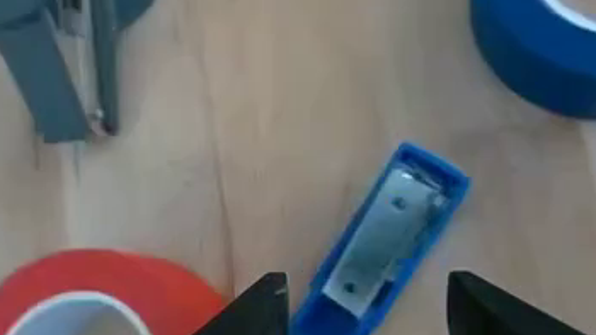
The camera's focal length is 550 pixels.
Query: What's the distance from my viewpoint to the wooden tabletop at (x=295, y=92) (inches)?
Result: 5.7 inches.
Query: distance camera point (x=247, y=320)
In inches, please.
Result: 3.2 inches.
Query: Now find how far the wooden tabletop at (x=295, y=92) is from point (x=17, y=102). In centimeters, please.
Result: 8.4 centimeters.
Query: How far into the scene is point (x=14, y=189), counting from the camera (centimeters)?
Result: 16.1 centimeters.
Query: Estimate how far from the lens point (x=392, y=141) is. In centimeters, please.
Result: 13.5 centimeters.
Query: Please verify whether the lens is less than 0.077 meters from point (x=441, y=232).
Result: No.
